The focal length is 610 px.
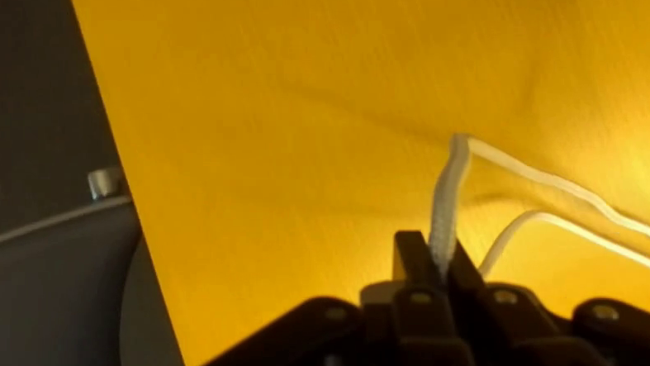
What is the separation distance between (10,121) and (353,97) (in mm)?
1541

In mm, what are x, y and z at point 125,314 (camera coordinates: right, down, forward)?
(-181, 119, 546)

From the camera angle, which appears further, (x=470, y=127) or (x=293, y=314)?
(x=470, y=127)

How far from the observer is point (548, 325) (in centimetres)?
11.8

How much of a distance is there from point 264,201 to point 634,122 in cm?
23.3

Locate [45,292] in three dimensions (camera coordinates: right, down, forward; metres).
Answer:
(-0.201, 0.078, 0.432)

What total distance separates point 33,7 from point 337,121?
1.462 m

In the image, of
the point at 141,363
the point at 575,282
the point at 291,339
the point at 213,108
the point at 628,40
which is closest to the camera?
the point at 291,339

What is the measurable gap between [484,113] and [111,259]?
0.294 metres

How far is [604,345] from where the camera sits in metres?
0.116

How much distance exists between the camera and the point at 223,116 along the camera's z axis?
413mm

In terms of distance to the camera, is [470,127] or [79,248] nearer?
[470,127]

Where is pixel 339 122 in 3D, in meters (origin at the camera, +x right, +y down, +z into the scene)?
(0.009, -0.039, 0.393)

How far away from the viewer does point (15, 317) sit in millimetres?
423

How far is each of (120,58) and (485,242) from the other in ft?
0.912

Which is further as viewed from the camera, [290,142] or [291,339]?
[290,142]

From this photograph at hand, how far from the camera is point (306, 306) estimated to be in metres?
0.121

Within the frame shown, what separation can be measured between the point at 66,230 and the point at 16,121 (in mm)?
1415

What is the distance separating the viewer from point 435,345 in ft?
0.338

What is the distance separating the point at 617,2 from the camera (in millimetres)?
344

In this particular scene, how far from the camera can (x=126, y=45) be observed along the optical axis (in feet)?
1.390

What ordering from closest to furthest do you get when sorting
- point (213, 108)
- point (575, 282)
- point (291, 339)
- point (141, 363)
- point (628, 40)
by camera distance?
point (291, 339), point (628, 40), point (575, 282), point (213, 108), point (141, 363)

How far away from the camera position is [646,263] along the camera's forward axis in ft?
1.177
